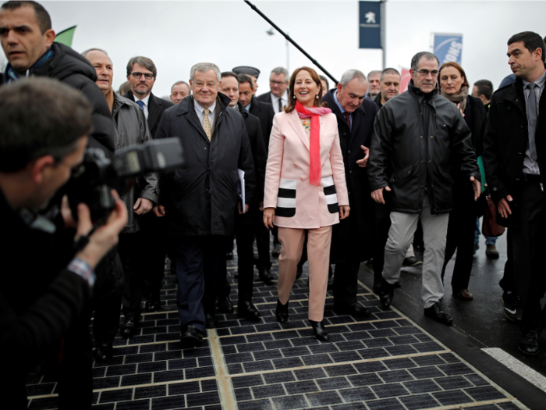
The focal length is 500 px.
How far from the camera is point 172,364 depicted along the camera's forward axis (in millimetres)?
3842

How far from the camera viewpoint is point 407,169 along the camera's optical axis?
493 centimetres

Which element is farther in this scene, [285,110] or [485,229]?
[485,229]

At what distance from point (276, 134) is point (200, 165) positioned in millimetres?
752

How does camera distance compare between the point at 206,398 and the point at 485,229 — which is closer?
the point at 206,398

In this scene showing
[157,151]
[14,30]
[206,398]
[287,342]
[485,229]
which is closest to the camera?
[157,151]

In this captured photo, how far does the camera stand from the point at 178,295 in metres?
4.44

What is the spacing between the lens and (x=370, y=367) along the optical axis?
147 inches

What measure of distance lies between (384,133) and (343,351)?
223 cm

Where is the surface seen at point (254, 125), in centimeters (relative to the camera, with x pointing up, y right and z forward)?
(87, -20, 546)

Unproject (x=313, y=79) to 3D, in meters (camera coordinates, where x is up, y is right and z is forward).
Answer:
(1.16, 0.37, 4.61)

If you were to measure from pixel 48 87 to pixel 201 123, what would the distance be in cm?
308

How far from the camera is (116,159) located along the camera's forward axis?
166 cm

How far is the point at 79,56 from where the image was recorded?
8.66 ft

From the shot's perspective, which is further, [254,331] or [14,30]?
[254,331]

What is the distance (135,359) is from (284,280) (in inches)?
58.8

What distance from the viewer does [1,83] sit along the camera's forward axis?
109 inches

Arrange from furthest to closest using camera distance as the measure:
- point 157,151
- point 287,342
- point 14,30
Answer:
point 287,342
point 14,30
point 157,151

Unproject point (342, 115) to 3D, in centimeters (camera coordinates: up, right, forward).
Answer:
(92, 72, 515)

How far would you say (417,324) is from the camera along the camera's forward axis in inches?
183

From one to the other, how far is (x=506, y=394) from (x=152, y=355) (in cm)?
262

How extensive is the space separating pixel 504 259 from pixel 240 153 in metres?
4.64

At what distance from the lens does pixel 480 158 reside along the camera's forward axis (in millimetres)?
5938
